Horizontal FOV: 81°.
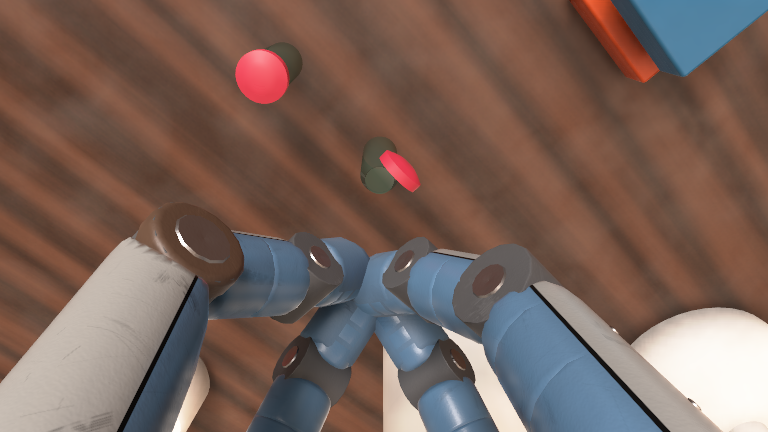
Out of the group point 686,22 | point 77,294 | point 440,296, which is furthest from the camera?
point 686,22

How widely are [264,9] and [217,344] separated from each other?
0.256 m

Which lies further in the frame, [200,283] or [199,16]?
[199,16]

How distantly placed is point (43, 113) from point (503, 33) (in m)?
0.285

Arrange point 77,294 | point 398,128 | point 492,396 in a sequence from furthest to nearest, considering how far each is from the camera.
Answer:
point 398,128 > point 492,396 > point 77,294

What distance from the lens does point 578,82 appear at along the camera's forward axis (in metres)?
0.272

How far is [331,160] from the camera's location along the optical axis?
0.294m

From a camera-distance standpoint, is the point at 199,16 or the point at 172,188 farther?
the point at 172,188

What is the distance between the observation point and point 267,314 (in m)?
0.116

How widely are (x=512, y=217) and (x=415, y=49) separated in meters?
0.131

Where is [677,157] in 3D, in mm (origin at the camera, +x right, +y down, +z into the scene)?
(192, -38, 293)

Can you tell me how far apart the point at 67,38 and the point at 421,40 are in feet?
0.674

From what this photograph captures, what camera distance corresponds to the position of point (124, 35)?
259 millimetres

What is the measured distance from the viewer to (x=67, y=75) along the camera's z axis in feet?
0.883

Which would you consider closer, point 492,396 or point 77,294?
point 77,294

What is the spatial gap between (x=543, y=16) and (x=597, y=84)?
2.13 inches

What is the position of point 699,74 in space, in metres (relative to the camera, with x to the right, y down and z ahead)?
(0.190, -0.085, 0.270)

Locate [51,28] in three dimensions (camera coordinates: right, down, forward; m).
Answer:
(-0.191, -0.108, 0.258)

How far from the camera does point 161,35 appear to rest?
259 mm

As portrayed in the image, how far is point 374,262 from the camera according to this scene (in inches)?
5.89

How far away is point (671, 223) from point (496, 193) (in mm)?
128

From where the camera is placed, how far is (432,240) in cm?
32.1

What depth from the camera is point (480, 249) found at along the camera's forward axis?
0.324 meters
